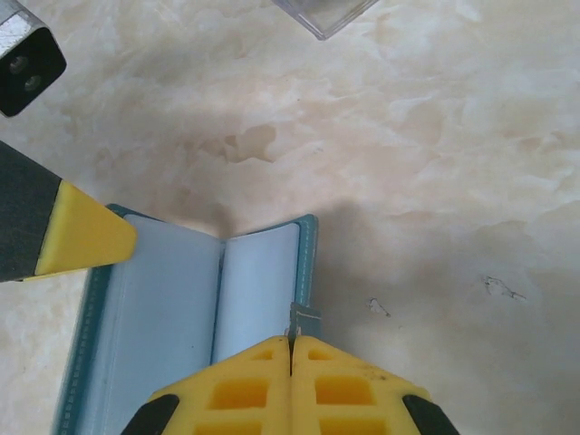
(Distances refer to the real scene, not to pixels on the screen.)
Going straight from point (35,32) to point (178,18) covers 18 centimeters.
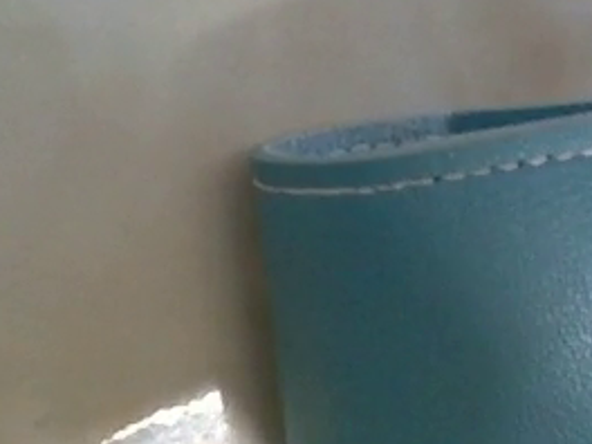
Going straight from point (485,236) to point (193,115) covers 3 centimeters.
